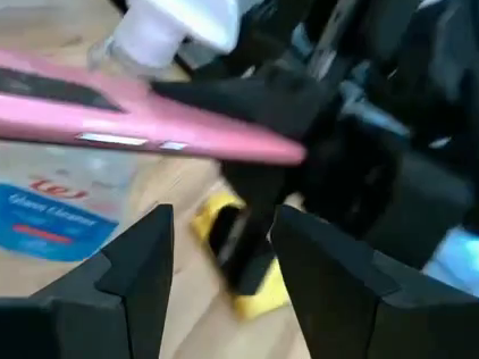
- How far away along the pointing direction is the bottle near (51, 190) from the gripper fingertips? In m, please. Reply in plain English.
- The forward distance from the fingertips along the gripper's axis to the bottle near (51, 190) is 0.133 m.
- If you want to line up with the bottle near (51, 190), is it a left or a right move? Reply in plain English.
- Horizontally, the bottle near (51, 190) is offset from the gripper to the left.
